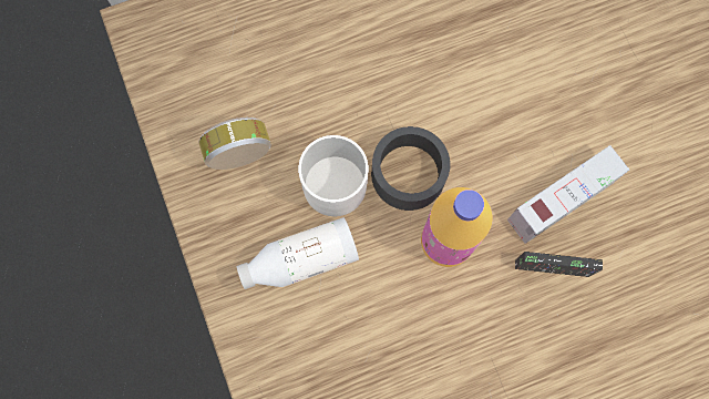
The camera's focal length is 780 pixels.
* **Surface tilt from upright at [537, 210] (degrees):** 90
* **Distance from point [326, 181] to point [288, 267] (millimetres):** 135
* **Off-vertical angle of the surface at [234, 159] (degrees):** 0
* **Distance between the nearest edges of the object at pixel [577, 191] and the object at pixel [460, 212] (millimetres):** 47
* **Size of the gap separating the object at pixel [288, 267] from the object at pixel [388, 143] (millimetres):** 57
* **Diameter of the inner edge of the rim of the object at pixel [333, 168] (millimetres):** 77
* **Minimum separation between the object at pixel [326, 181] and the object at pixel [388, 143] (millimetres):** 7
